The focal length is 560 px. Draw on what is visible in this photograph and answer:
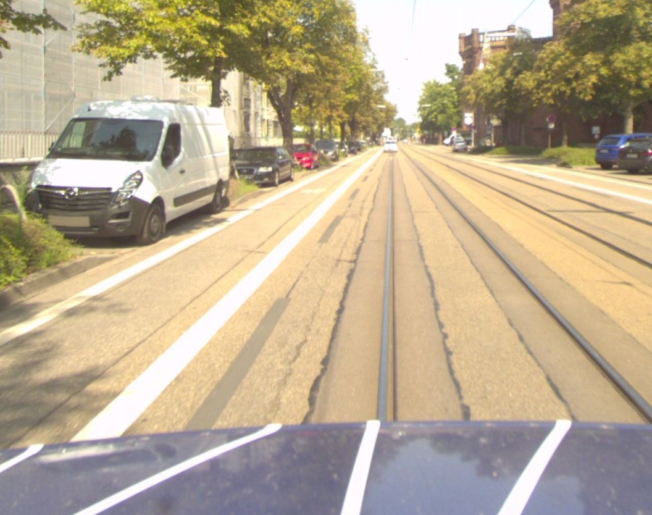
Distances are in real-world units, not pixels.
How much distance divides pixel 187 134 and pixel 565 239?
7.35m

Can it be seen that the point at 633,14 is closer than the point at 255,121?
Yes

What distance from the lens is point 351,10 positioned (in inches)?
925

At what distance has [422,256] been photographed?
8771mm

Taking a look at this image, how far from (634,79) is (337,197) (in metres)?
17.2

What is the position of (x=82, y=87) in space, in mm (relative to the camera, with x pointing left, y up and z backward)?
(12799, 9043, -29737)

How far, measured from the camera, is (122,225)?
29.5 ft

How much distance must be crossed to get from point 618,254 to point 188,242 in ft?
23.6

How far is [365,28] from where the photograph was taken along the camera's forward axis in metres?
26.9

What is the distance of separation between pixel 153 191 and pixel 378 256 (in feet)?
12.5

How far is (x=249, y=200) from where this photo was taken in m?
16.0

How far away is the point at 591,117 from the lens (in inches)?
1829

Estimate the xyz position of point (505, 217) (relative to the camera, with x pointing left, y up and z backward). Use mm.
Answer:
(-4124, 933, -12579)

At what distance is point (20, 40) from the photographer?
8218 millimetres

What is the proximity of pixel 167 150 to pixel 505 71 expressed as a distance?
46503 millimetres

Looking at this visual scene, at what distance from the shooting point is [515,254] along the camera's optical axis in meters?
8.62

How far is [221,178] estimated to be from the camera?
13065 mm

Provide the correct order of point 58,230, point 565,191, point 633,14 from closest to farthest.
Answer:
point 58,230
point 565,191
point 633,14

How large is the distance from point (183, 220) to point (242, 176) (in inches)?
328

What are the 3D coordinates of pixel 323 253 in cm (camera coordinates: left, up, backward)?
(0, 10, -853)

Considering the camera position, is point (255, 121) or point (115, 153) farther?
point (255, 121)

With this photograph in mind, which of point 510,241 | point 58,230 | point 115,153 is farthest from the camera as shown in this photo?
point 115,153

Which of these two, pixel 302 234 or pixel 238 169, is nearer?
pixel 302 234
